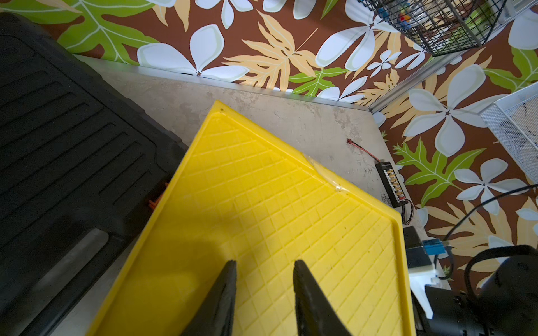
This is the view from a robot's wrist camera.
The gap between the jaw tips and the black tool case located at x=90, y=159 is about 22.5 centimeters.
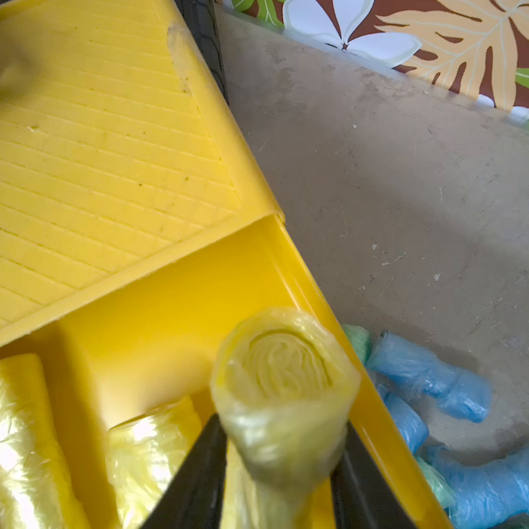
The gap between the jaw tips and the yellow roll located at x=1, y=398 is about 14.1 centimeters.
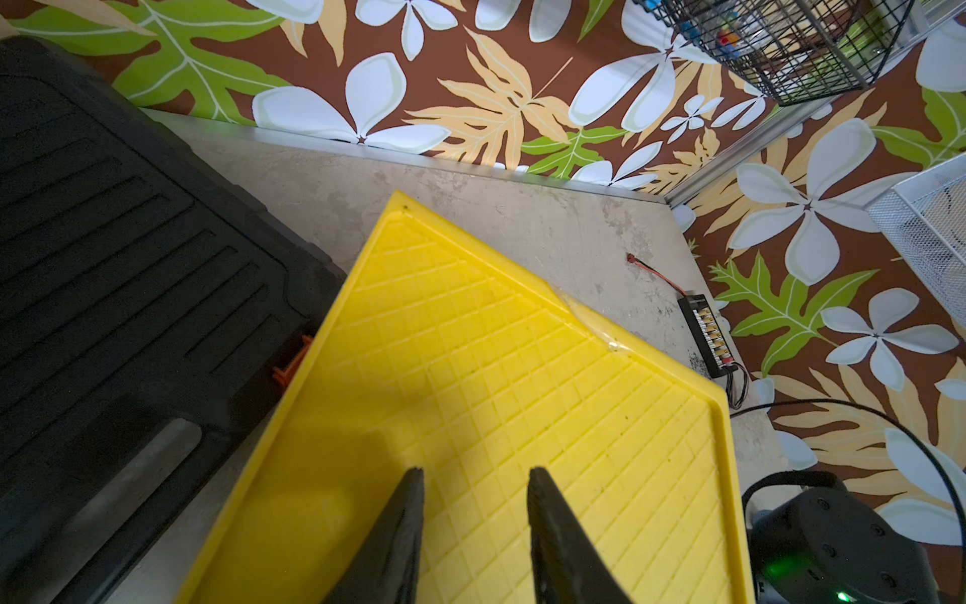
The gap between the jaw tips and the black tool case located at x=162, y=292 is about 22.5 centimeters.
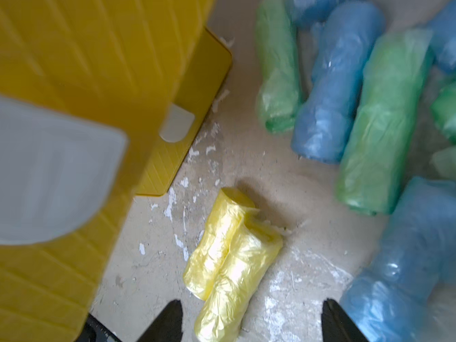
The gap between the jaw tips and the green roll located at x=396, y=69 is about 15.3 centimeters.
